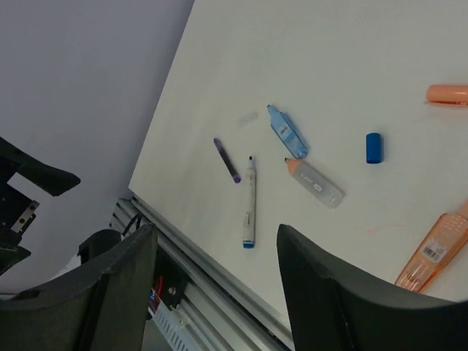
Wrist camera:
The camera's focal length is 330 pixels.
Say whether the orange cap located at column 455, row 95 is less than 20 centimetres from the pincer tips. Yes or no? no
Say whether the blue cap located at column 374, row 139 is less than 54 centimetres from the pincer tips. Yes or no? yes
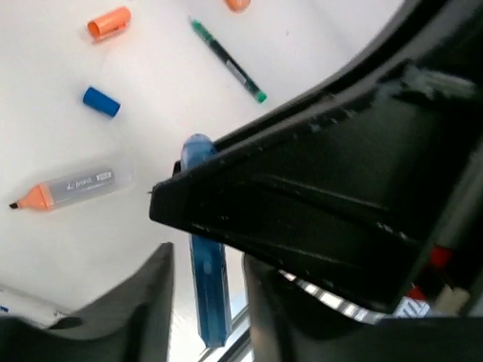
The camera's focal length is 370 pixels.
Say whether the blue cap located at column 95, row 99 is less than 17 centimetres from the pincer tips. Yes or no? no
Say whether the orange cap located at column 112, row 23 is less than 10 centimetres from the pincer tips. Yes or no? no
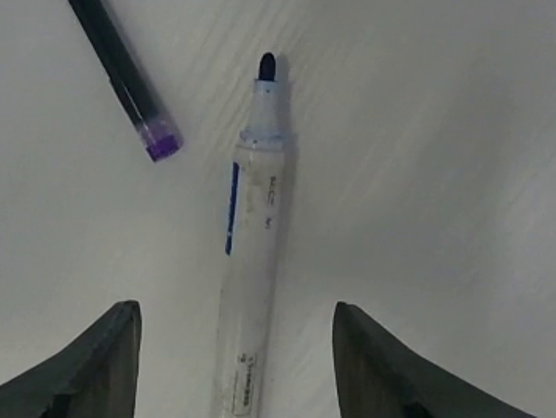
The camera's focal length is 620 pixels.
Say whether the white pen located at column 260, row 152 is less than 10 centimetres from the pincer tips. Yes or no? yes
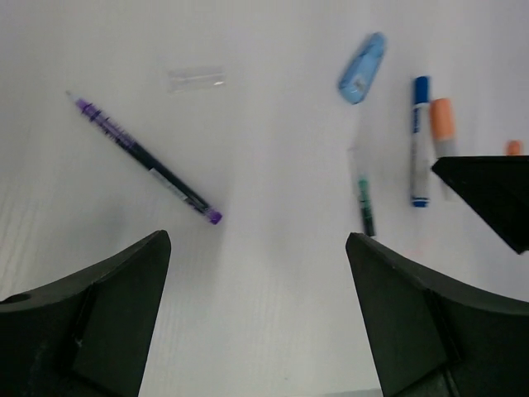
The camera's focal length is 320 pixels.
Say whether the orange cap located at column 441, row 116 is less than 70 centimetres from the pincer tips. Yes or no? yes
